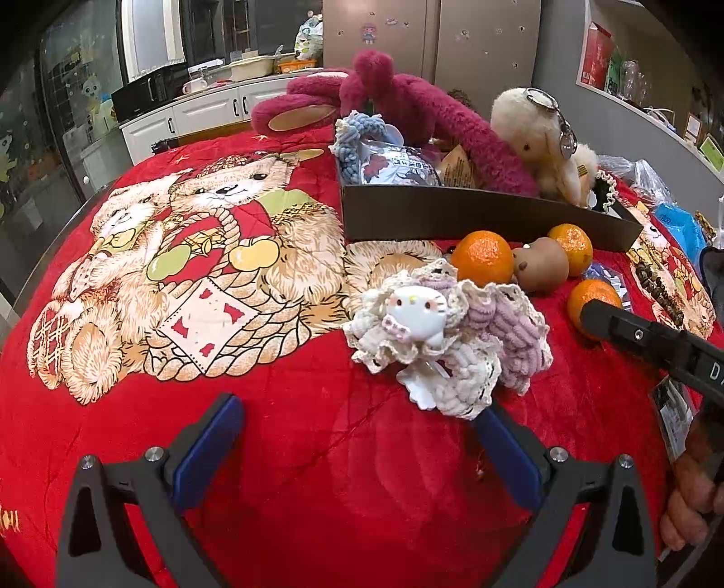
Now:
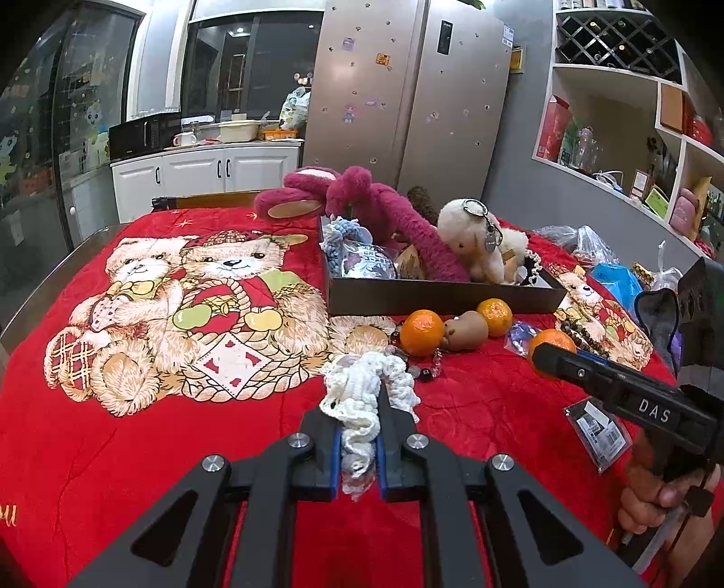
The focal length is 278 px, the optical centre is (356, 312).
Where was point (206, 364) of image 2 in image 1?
[174, 326]
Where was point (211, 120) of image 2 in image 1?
[221, 63]
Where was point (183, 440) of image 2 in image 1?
[142, 436]
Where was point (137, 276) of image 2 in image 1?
[120, 227]
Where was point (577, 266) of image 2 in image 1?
[639, 202]
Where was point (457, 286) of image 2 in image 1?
[525, 201]
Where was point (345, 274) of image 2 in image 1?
[366, 182]
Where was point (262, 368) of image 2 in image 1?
[245, 326]
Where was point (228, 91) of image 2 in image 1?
[235, 34]
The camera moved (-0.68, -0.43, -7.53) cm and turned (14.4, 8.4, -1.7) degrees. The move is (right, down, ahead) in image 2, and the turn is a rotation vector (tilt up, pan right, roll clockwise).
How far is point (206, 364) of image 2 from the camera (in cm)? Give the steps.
Match in image 1: (174, 326)
Lens distortion: too large to triangulate
Depth ≈ 18.3 cm
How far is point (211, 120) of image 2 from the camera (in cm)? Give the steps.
Match in image 1: (221, 63)
Lens distortion: too large to triangulate
Depth ≈ 139.3 cm
